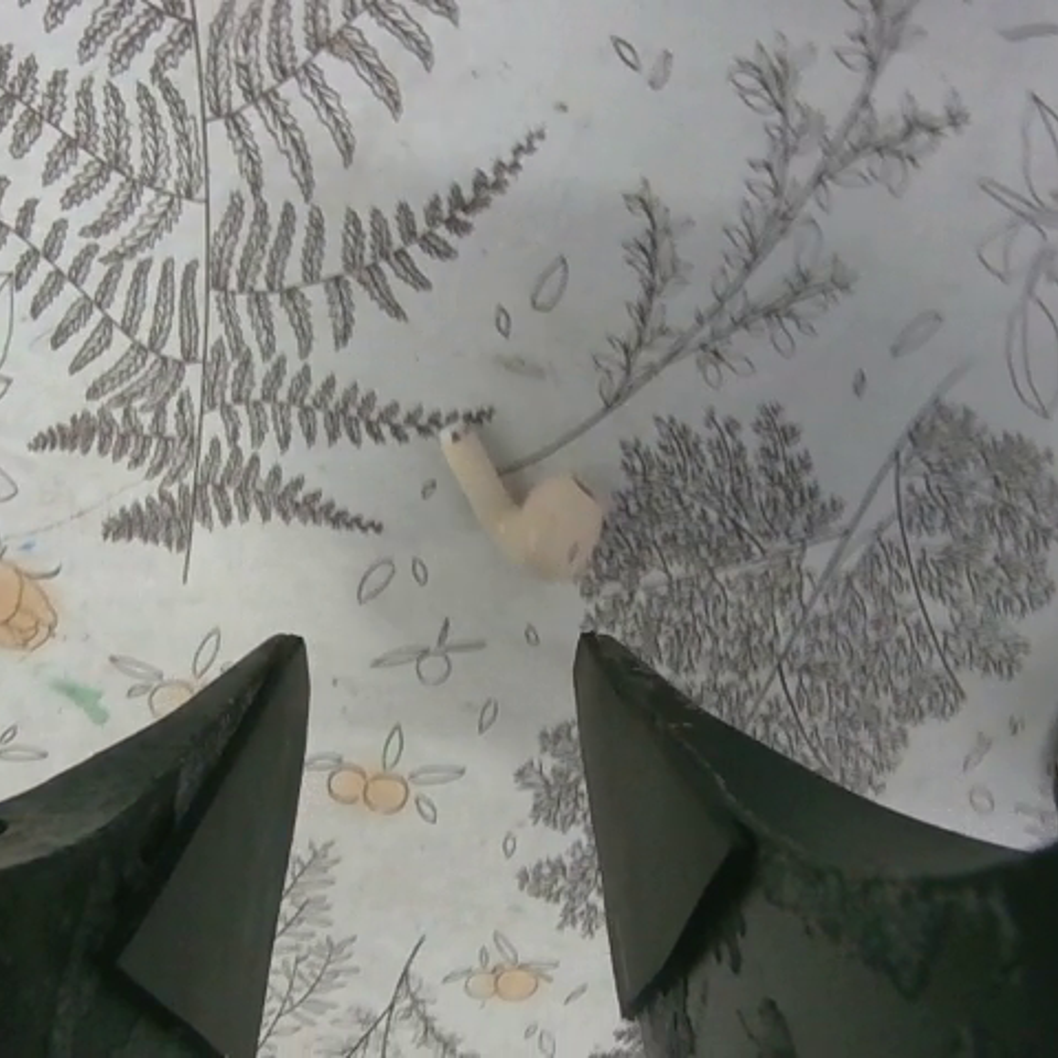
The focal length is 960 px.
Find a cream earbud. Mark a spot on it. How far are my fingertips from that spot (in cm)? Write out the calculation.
Where the fingertips would meet: pixel (440, 657), depth ≈ 14.9 cm
Cream earbud: pixel (543, 530), depth ≈ 16.7 cm
Ahead = object depth − fingertip depth = 16.7 − 14.9 = 1.8 cm
Right of the fingertips ≈ 1.8 cm
Down from the fingertips ≈ -2.0 cm
Distance = √(ahead² + right² + down²) = √(1.8² + 1.8² + (-2.0)²) = 3.2 cm
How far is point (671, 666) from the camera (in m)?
0.179
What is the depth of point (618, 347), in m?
0.153
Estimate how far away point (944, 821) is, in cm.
19.4
